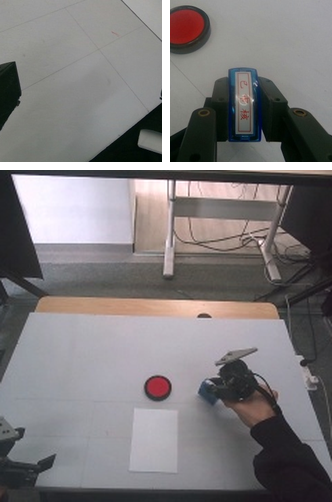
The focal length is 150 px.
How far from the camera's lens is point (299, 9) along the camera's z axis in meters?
0.211

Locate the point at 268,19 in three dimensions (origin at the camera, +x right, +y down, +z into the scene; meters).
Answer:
(0.022, -0.081, 0.200)

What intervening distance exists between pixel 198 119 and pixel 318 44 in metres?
0.175

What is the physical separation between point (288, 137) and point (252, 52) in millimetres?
125

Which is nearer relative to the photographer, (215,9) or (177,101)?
(177,101)

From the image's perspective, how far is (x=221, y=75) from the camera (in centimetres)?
16.6

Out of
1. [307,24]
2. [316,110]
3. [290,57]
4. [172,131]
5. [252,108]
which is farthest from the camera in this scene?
[307,24]

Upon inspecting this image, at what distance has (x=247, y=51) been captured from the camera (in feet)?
0.590

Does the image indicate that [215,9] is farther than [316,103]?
Yes

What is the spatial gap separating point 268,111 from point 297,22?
16.3 cm

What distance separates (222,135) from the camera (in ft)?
0.248

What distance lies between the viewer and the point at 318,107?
0.527 ft

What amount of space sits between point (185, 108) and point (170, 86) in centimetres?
3.3

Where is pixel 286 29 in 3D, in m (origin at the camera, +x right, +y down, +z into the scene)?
(0.045, -0.066, 0.196)

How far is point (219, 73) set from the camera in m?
0.166

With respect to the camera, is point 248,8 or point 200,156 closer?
point 200,156

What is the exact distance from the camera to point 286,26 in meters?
0.198

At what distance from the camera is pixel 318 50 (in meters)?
0.187

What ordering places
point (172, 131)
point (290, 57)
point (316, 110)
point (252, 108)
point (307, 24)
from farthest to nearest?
point (307, 24)
point (290, 57)
point (316, 110)
point (172, 131)
point (252, 108)

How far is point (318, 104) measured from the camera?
0.532 ft

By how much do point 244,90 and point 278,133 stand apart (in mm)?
29

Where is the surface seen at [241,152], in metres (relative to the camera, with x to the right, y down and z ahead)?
(-0.009, 0.068, 0.138)

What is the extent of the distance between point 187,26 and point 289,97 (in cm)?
14.7
